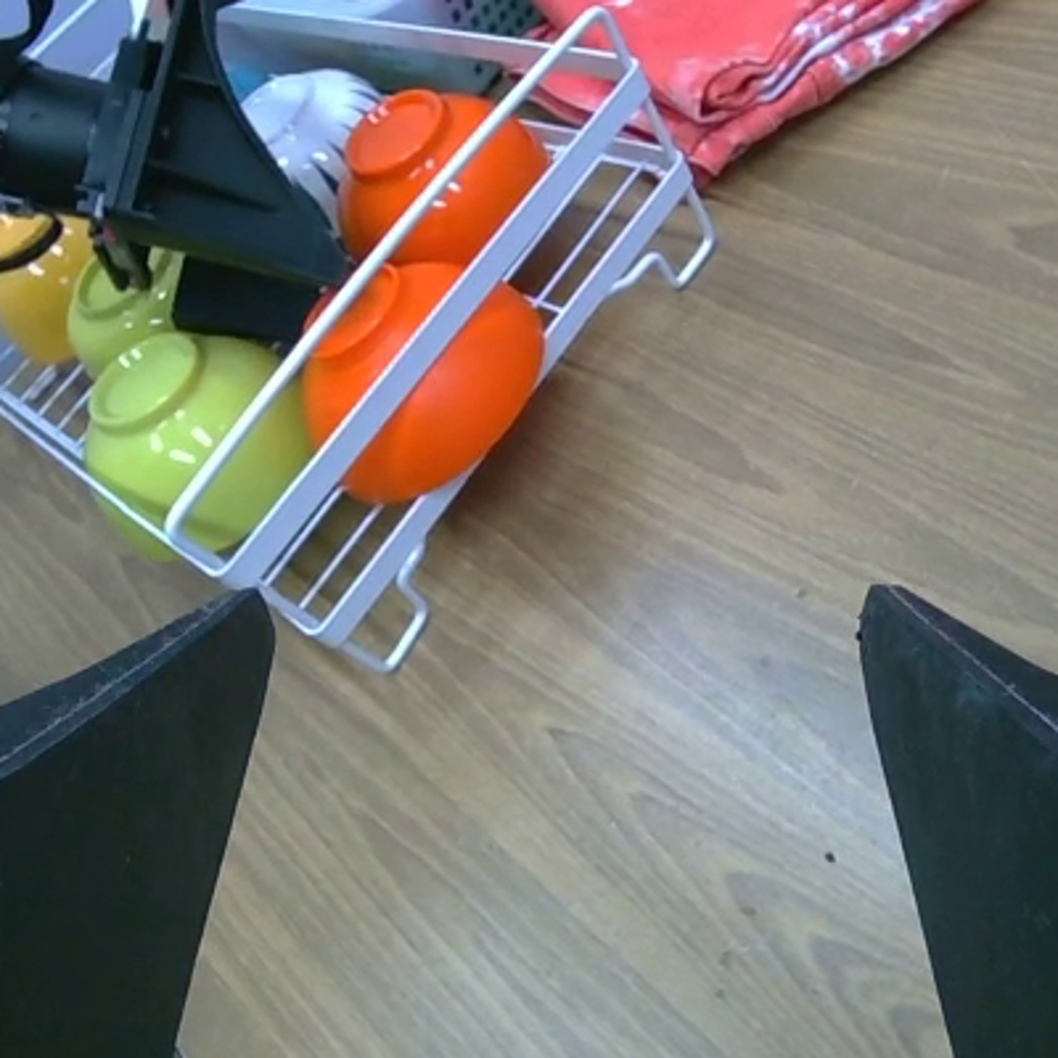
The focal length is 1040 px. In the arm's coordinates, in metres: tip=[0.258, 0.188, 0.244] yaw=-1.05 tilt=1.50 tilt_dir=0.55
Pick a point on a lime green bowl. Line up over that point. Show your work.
Lime green bowl: pixel (167, 398)
Spot straight below the gripper: (864, 934)
Gap right in the picture ≈ -0.231 m
Gap up in the picture ≈ 0.205 m
Picture right, in the arm's axes = (cos(yaw), sin(yaw)) = (cos(-1.05), sin(-1.05)) = (0.498, -0.867)
Picture up, in the arm's axes = (-sin(yaw), cos(yaw)) = (0.867, 0.498)
Move = gap right × picture right + gap up × picture up = -0.231 × (0.498, -0.867) + 0.205 × (0.867, 0.498) = (0.063, 0.302) m
Goal = tip + move = (0.258, 0.188) + (0.063, 0.302) = (0.321, 0.490) m
Length of the move = √(0.063² + 0.302²) = 0.309 m
Already lined up (within 0.02 m)? 0.309 ≥ 0.02, so no
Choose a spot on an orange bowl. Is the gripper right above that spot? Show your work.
Orange bowl: pixel (411, 138)
Spot straight below the gripper: (864, 934)
Gap right in the picture ≈ -0.129 m
Gap up in the picture ≈ 0.323 m
Picture right, in the arm's axes = (cos(yaw), sin(yaw)) = (cos(-1.05), sin(-1.05)) = (0.498, -0.867)
Picture up, in the arm's axes = (-sin(yaw), cos(yaw)) = (0.867, 0.498)
Move = gap right × picture right + gap up × picture up = -0.129 × (0.498, -0.867) + 0.323 × (0.867, 0.498) = (0.216, 0.273) m
Goal = tip + move = (0.258, 0.188) + (0.216, 0.273) = (0.474, 0.461) m
Length of the move = √(0.216² + 0.273²) = 0.348 m
Lined up (within 0.02 m)? 0.348 ≥ 0.02, so no
